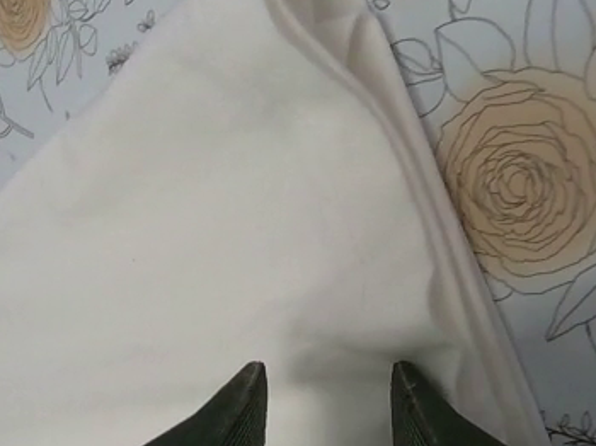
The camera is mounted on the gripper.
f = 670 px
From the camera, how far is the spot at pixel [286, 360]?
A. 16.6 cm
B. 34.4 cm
A. 16.6 cm
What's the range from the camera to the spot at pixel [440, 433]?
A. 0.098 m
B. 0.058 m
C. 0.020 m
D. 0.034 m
A. 0.098 m
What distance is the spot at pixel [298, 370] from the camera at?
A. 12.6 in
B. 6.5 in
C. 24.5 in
B. 6.5 in
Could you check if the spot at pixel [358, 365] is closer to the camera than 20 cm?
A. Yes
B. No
A. Yes
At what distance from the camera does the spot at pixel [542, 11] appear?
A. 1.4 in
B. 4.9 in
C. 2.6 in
B. 4.9 in
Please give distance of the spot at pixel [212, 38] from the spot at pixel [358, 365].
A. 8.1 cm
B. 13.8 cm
A. 8.1 cm
